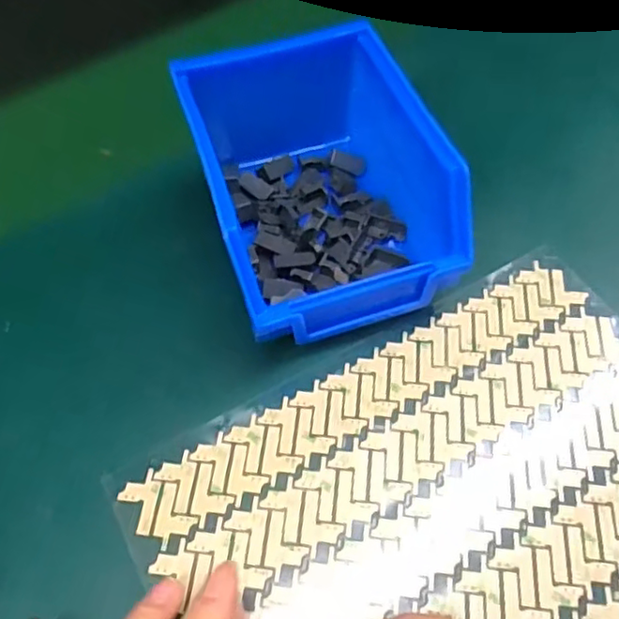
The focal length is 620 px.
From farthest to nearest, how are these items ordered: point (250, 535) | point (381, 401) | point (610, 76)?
point (610, 76)
point (381, 401)
point (250, 535)

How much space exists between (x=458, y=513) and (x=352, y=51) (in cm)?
23.4

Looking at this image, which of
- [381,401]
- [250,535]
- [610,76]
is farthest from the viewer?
[610,76]

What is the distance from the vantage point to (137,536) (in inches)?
10.07

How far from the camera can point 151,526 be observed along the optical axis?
0.846 feet

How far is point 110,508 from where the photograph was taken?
263mm

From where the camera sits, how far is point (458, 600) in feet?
0.79

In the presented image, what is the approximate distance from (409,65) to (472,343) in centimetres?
27.2

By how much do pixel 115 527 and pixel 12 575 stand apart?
0.04 meters

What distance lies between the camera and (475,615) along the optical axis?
0.777ft

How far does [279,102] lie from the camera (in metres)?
0.35

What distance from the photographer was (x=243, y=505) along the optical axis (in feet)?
0.86

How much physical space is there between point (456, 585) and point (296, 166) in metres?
0.23

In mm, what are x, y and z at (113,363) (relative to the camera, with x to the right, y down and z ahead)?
(-95, 26, 303)

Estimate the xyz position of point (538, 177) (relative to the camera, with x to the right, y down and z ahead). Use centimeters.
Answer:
(17.3, -9.9, 47.1)

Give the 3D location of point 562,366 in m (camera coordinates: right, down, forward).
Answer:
(0.119, 0.027, 0.294)

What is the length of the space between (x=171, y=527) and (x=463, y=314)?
169mm

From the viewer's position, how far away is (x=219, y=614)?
193 millimetres

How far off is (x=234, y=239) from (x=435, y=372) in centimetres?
11.4

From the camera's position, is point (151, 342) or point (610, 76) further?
point (610, 76)

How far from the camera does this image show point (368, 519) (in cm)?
25.8

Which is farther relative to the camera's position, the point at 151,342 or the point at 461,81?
the point at 461,81

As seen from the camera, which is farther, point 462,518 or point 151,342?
point 151,342
